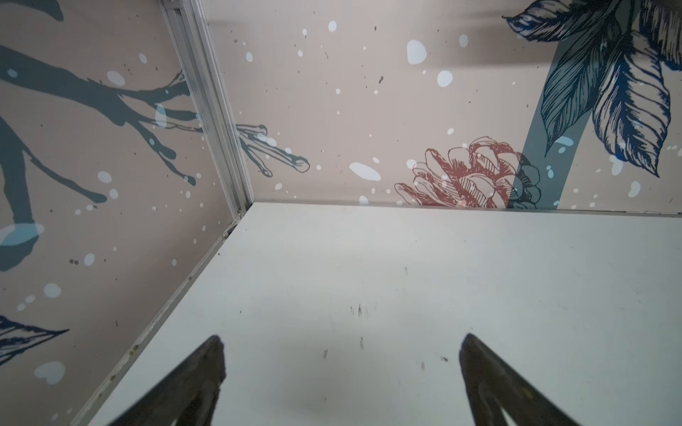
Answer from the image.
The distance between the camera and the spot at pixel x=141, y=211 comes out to 33 cm.
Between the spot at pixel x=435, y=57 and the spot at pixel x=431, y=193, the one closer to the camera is the spot at pixel x=435, y=57.
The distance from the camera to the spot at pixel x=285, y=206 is 48 cm.
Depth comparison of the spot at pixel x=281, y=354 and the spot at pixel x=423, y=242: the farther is the spot at pixel x=423, y=242.
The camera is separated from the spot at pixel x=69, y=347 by 25 cm.
